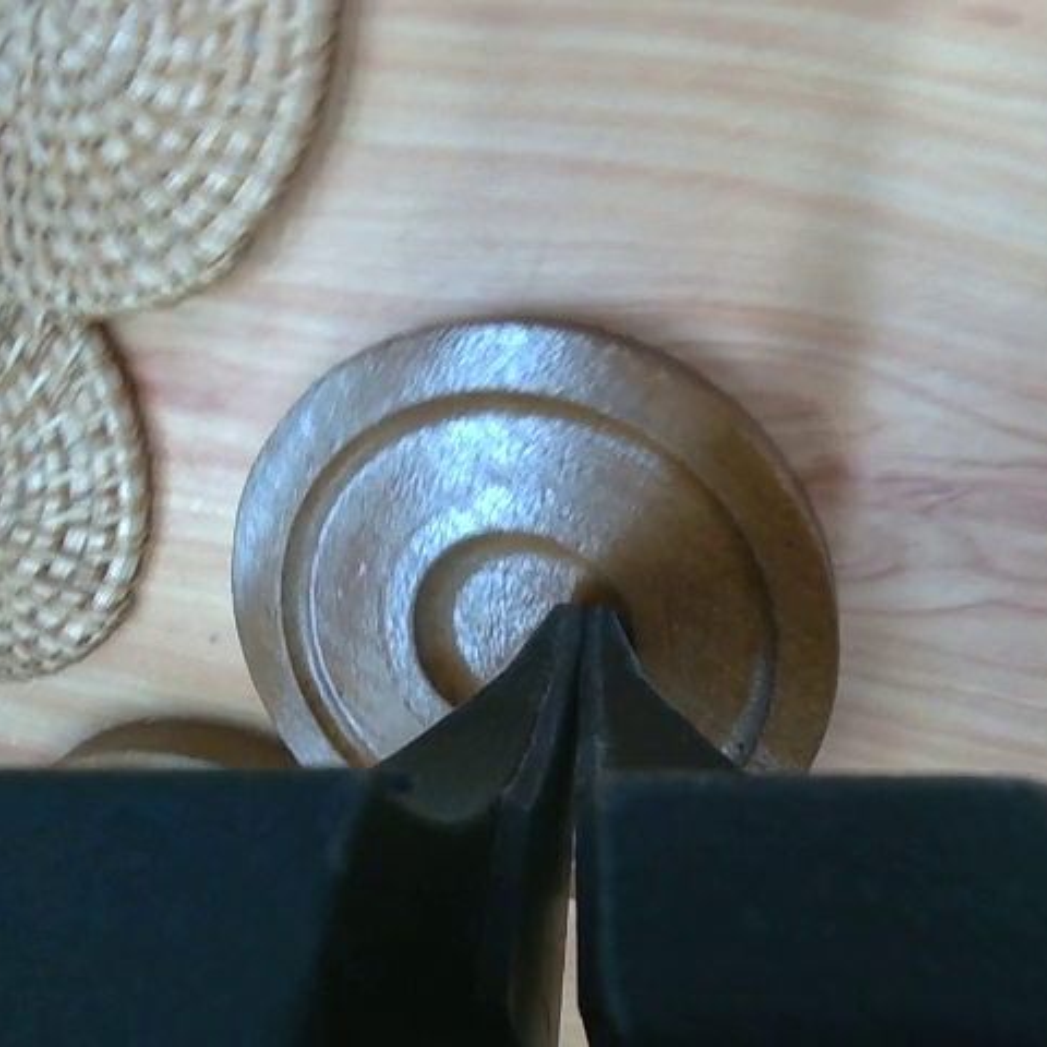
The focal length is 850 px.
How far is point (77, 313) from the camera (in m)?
0.15
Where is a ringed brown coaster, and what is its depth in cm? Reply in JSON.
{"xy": [474, 478], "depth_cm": 14.1}
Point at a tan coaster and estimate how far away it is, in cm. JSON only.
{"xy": [114, 140], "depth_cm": 13.7}
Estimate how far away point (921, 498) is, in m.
0.14
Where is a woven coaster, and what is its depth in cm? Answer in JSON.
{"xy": [38, 456], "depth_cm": 16.1}
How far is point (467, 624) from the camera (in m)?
0.15
